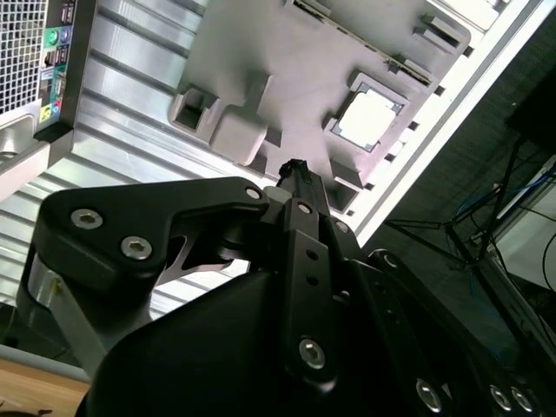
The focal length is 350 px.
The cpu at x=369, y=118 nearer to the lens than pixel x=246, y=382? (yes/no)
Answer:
No.
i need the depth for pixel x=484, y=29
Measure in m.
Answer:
0.302 metres.
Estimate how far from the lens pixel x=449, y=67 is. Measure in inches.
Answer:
12.3 inches.
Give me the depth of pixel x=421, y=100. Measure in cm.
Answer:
33.0 centimetres.
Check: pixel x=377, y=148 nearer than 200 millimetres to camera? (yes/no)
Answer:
No.
